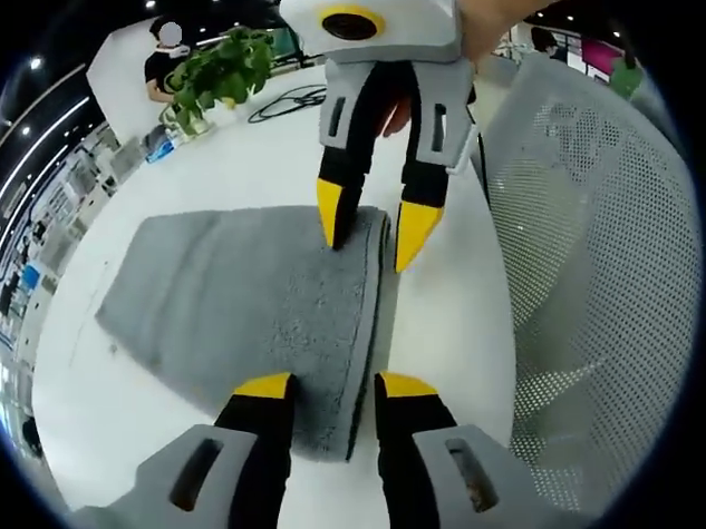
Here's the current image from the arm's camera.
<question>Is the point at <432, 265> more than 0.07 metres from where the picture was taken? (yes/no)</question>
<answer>Yes.</answer>
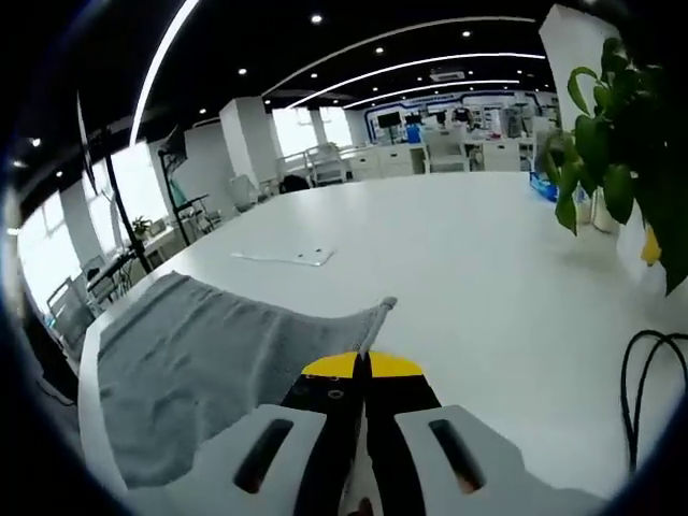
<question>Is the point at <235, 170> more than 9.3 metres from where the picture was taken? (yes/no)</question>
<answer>No.</answer>
